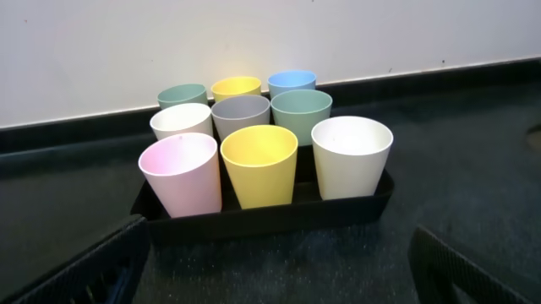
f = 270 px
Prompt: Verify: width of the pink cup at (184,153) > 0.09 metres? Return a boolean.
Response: False

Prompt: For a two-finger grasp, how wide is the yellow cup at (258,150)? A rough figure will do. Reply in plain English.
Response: The yellow cup at (258,150) is roughly 0.06 metres across.

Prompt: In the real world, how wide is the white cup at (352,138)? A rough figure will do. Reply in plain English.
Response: The estimated width of the white cup at (352,138) is 0.07 metres.

